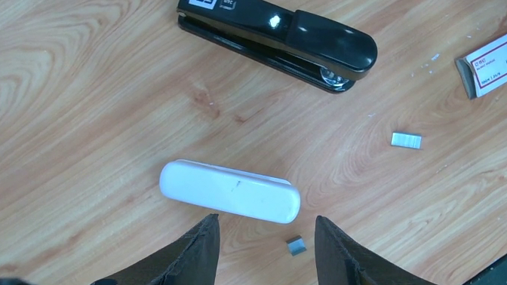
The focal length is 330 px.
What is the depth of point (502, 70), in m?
0.29
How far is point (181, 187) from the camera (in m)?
0.23
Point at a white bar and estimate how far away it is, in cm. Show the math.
Position in the image: (246, 194)
Endpoints: (161, 176), (300, 205)
Apparent span = sqrt((300 - 161)^2 + (205 - 176)^2) = 142 px
Actual span: about 10.3 cm
Depth = focal length * actual span / apparent span = 330 * 10.3 / 142 = 23.9 cm
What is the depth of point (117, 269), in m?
0.28
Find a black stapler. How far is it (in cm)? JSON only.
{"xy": [297, 41], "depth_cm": 22.0}
